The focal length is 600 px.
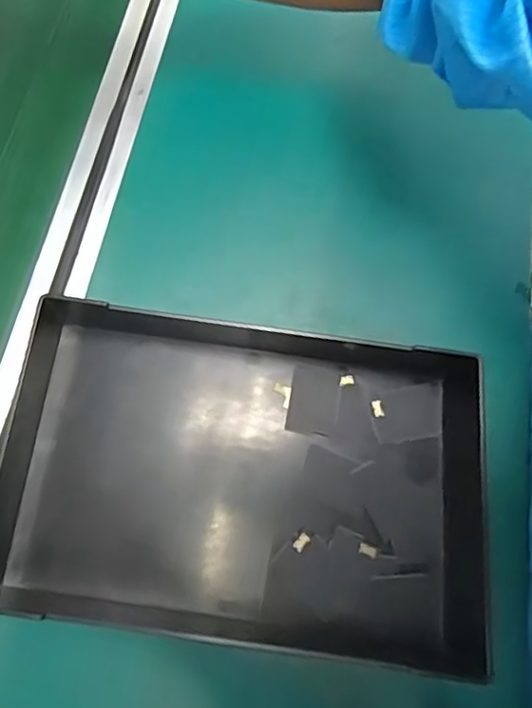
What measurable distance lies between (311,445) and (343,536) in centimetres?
5.3

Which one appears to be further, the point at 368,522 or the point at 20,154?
the point at 20,154

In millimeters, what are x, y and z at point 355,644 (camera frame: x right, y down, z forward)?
(46, 152, 362)

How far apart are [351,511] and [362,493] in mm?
12

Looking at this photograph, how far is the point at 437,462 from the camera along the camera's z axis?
1.282ft

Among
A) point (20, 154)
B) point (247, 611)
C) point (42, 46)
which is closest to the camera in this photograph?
point (247, 611)

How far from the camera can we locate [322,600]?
364 mm

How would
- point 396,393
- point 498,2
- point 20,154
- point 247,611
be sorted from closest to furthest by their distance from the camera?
point 498,2, point 247,611, point 396,393, point 20,154

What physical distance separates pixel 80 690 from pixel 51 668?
1.9cm

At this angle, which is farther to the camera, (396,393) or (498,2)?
(396,393)

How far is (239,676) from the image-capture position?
37.8 centimetres

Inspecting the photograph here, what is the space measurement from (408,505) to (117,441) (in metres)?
0.176

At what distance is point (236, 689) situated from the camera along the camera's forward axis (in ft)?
1.226

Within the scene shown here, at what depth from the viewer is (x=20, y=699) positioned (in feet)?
1.089

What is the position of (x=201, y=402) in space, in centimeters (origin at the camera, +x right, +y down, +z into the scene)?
(-4.1, 2.7, 38.1)

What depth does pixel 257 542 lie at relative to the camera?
1.206ft

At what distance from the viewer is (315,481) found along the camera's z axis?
1.240 feet

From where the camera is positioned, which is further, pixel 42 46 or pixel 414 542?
pixel 42 46

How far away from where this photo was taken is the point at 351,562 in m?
0.371

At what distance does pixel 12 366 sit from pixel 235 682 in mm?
238

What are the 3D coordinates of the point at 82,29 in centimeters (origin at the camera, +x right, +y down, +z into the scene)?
(-14.3, -25.2, 42.6)

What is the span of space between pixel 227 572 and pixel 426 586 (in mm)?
113

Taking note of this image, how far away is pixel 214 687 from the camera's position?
14.62 inches
